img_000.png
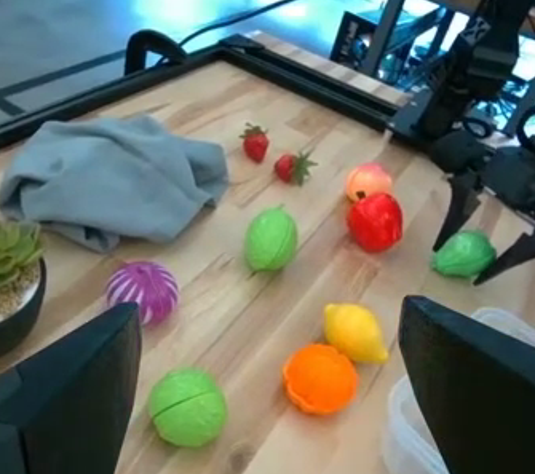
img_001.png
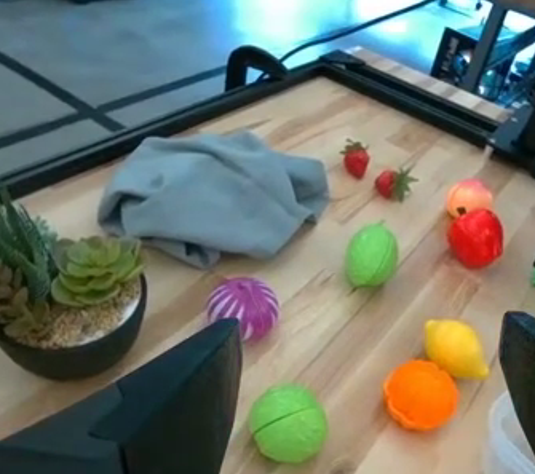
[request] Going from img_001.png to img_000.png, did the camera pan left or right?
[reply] right
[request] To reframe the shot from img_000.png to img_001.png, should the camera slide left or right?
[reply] left
